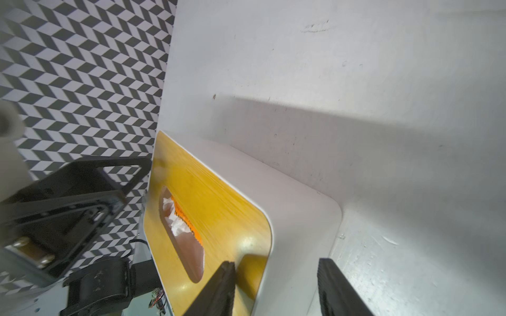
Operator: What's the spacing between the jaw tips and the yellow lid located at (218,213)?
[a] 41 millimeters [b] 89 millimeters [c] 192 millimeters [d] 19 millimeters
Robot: [a] 41 millimeters
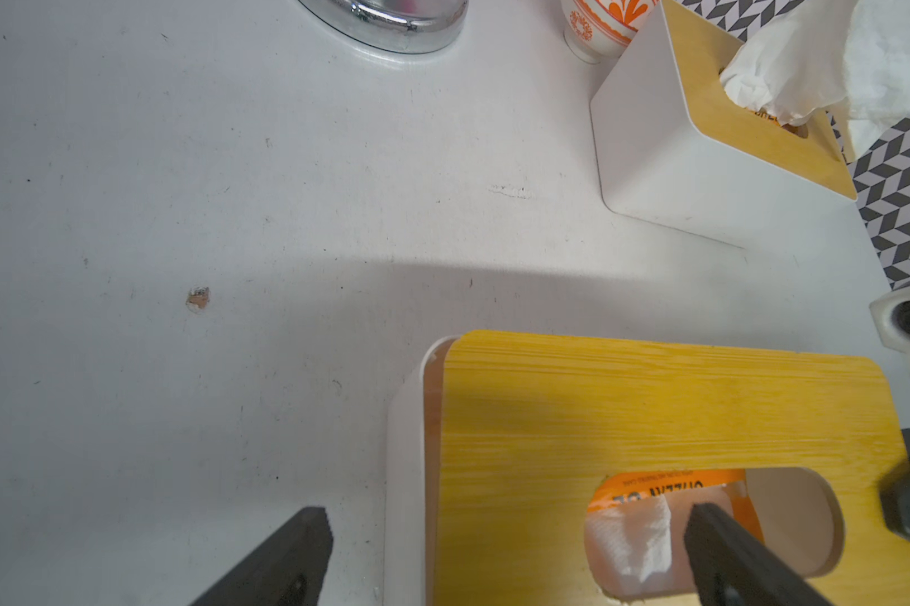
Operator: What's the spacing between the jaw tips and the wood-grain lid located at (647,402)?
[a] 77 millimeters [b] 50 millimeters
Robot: [a] 77 millimeters
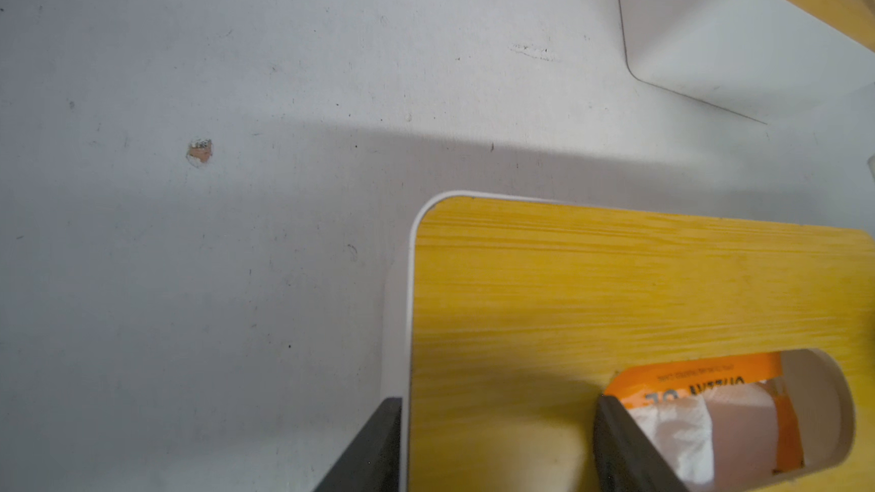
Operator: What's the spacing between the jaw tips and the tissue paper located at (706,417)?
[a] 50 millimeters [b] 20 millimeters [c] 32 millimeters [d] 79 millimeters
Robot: [d] 79 millimeters
